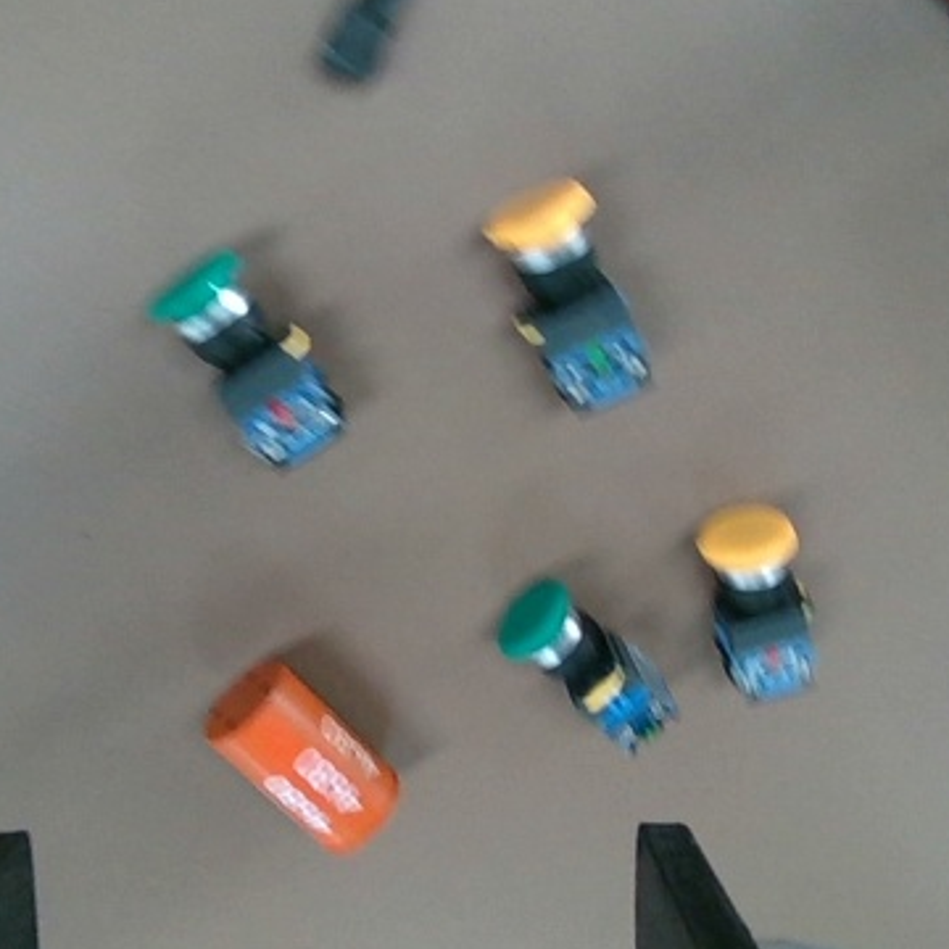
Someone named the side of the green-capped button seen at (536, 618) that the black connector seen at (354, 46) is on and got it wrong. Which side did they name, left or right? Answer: right
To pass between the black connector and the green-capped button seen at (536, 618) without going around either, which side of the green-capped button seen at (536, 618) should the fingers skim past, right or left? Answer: left
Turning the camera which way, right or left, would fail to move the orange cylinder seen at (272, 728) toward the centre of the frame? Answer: right
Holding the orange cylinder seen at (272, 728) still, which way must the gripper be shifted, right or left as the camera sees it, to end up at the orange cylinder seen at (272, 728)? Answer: left
